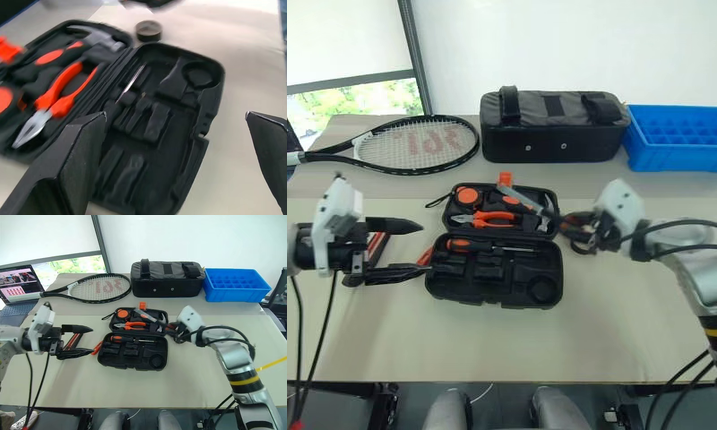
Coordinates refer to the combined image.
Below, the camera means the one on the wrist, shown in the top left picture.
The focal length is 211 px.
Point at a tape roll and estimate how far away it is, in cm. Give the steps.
Position in the image: (148, 30)
Edge pixels: (135, 31), (161, 31)
Span in pixels = 161 - 135 = 26 px
Physical span ~ 4.8 cm
Distance from the camera = focal length * physical span / span in pixels = 211 * 4.8 / 26 = 39.0 cm
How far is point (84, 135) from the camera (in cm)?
7.5
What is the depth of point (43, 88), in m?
0.27
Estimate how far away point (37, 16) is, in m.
0.42
